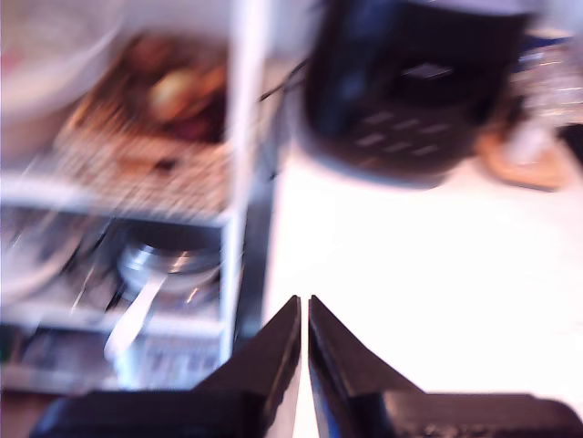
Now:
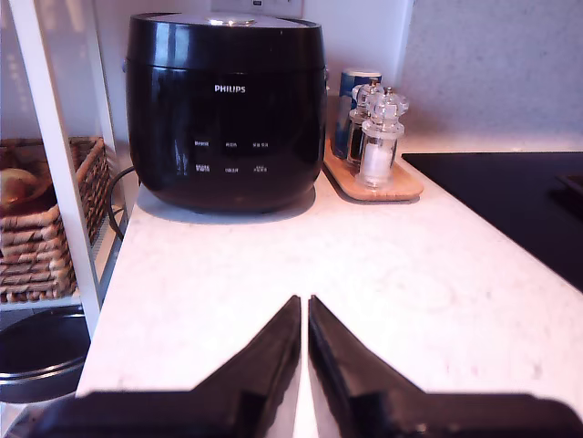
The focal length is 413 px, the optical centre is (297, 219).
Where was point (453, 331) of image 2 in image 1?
[573, 354]
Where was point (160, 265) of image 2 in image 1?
[319, 219]
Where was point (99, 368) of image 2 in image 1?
hidden
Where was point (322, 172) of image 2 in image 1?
hidden
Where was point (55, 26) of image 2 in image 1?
out of view
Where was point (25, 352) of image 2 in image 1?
[165, 228]
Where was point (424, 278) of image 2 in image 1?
[555, 291]
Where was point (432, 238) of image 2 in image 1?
[568, 243]
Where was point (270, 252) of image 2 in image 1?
[413, 225]
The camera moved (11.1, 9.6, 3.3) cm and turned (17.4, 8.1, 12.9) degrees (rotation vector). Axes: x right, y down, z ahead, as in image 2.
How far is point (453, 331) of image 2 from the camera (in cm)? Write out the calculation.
Match in image 1: (573, 354)
Lens distortion: small
Corrected for the turn = (573, 354) rotated by (-17.4, -8.1, -12.9) degrees = (561, 425)
Disparity in x = 561 − 453 = 108 px
Pixels from centre = 561 − 297 = 264 px
Depth = (focal length × move right − pixels from centre × move ahead) / disparity = (413 × 11.1 − 264 × 3.3) / 108 = (4584.3 − 871.2) / 108 = 3713.1 / 108 = 34.4 cm
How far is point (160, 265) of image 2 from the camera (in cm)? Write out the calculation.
Match in image 1: (319, 219)
Lens distortion: small
Corrected for the turn = (319, 219) rotated by (-17.4, -8.1, -12.9) degrees = (274, 349)
Disparity in x = 274 − 160 = 114 px
Pixels from centre = 274 − 297 = -23 px
Depth = (focal length × move right − pixels from centre × move ahead) / disparity = (413 × 11.1 − (-23) × 3.3) / 114 = (4584.3 − (-75.9)) / 114 = 4660.2 / 114 = 40.9 cm
